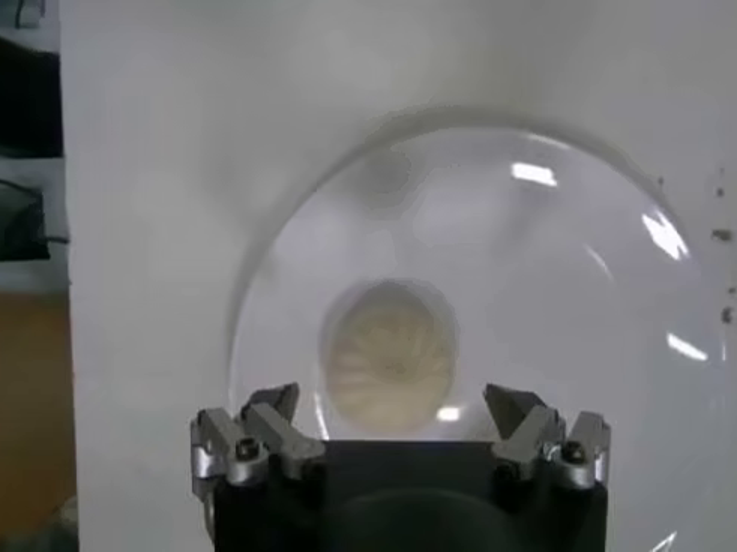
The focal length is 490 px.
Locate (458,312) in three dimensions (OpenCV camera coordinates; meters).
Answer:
(0.059, 0.024, 0.324)

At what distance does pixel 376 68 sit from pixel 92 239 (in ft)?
0.711

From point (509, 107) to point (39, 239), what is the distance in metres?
0.810

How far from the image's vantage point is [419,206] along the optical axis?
1.037ft

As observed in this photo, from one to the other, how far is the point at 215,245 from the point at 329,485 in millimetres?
214

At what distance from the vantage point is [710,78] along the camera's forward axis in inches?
13.32

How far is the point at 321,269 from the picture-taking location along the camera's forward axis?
0.309 meters

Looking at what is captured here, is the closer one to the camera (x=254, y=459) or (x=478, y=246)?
(x=254, y=459)

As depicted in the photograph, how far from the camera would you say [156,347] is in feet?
1.039

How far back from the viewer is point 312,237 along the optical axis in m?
0.304

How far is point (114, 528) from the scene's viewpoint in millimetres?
312

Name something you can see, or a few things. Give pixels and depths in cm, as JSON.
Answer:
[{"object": "pleated baozi", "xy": [388, 353], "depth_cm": 32.0}]

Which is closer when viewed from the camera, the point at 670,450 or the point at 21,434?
the point at 670,450

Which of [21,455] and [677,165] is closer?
[677,165]

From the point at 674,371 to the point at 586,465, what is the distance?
23.0 centimetres

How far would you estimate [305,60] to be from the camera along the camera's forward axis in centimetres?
32.5

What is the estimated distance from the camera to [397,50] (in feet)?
1.075

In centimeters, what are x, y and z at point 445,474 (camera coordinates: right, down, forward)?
(2.3, 6.0, 14.8)
